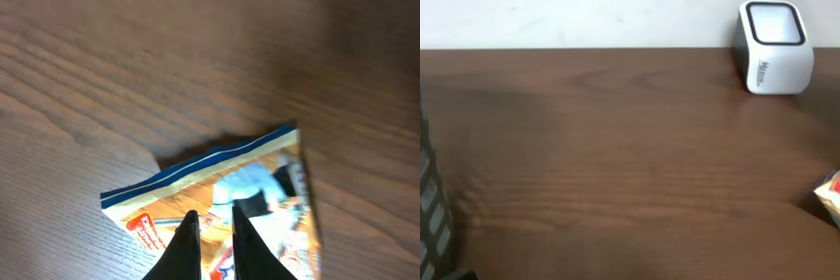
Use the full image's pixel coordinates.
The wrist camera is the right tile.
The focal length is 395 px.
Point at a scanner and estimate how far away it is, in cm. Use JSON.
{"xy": [775, 45], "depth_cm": 49.1}
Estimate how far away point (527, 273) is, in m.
0.309
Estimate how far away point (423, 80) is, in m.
0.495
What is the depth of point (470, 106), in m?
0.461
